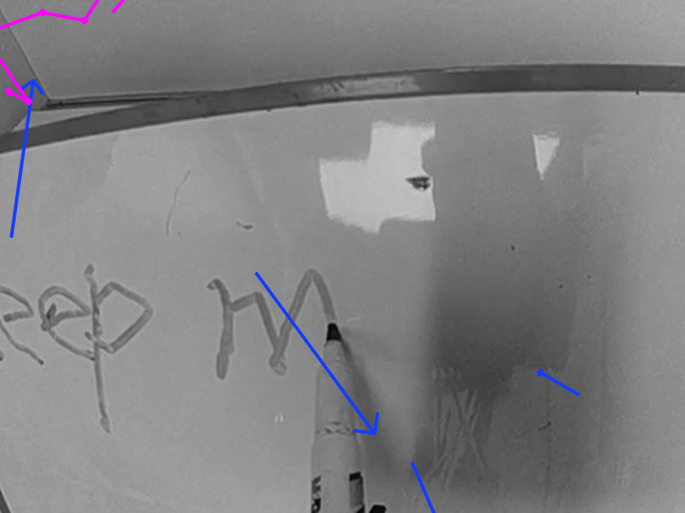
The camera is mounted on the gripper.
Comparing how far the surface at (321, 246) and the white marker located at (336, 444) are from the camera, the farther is the surface at (321, 246).
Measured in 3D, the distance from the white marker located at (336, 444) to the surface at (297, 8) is 535 mm.
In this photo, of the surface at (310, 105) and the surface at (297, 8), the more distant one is the surface at (297, 8).
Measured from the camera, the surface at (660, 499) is 141 mm away.
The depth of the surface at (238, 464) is 158 mm.
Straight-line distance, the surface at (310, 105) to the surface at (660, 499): 155 mm.
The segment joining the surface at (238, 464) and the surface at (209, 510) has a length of 25 mm.
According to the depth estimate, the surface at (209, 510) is 165 mm from the camera.
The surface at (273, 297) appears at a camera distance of 142 mm.
